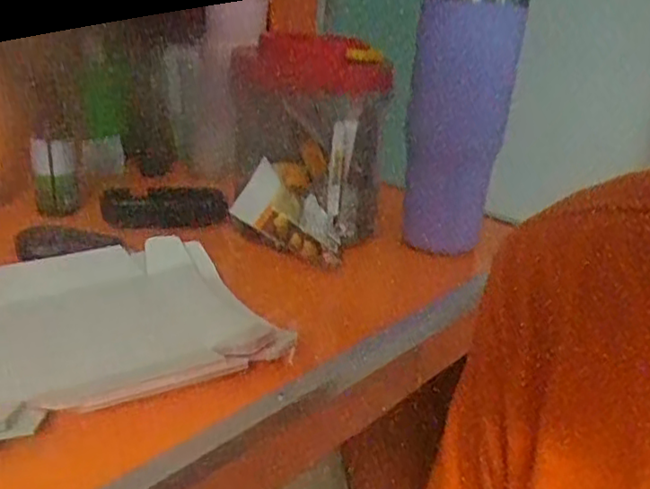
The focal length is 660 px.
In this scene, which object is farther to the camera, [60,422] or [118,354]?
[118,354]

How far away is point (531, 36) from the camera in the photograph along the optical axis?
0.55 m

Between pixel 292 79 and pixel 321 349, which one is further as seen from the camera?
pixel 321 349

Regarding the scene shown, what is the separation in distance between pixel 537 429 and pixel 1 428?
249 mm

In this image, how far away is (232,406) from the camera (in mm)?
383

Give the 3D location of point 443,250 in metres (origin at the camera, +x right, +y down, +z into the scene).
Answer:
(0.117, 0.006, 0.653)

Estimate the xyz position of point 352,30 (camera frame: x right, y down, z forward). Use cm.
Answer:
(2.0, -15.9, 49.0)

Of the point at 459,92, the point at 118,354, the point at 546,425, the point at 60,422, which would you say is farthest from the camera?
the point at 459,92

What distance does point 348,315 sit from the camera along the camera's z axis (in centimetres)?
60.6

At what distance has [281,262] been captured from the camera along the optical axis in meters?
0.52

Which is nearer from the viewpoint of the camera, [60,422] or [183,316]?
[60,422]

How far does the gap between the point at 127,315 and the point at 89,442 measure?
15.7cm

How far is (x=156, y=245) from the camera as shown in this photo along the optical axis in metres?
0.49

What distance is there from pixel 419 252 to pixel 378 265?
1.99 inches

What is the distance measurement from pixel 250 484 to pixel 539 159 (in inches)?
15.86

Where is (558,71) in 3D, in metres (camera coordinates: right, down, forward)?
(0.209, -0.154, 0.588)

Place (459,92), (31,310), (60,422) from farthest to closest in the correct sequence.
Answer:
(459,92) > (31,310) > (60,422)

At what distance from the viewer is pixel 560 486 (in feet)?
0.83

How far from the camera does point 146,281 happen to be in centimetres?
48.5

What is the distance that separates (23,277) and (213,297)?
137mm

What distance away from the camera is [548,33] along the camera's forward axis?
556mm

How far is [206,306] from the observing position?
1.688 ft
